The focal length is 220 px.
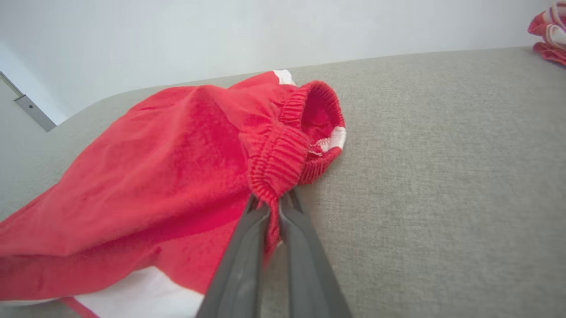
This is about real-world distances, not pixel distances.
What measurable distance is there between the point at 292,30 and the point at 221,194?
1.525 feet

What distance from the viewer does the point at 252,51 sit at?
1.685 ft

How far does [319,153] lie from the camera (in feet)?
0.49

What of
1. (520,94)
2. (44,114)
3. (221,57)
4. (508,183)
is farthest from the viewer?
(44,114)

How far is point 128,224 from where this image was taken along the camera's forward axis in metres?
0.13

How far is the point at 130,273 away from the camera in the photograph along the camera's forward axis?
13.2cm

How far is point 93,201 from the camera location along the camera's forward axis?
0.445 feet

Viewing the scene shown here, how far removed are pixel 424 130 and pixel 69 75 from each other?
3.532ft

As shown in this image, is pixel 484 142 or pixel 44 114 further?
pixel 44 114

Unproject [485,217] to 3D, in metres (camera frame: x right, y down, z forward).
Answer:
(0.110, 0.022, 0.113)

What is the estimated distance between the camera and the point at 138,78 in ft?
2.16

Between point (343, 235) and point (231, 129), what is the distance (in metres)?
0.10

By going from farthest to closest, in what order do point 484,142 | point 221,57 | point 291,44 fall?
point 221,57, point 291,44, point 484,142

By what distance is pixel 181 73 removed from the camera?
0.60 meters

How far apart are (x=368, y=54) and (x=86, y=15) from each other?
0.76m

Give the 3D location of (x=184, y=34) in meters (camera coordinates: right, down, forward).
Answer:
(-0.243, -0.356, 0.528)

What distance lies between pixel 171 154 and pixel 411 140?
0.17 meters

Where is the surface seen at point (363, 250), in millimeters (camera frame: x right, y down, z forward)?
(44, 40, 117)

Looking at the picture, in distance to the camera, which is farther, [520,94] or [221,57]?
[221,57]

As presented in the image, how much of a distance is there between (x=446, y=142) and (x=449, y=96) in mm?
69

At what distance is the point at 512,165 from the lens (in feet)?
0.42

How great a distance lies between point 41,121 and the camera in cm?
83.5

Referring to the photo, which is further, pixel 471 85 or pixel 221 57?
pixel 221 57
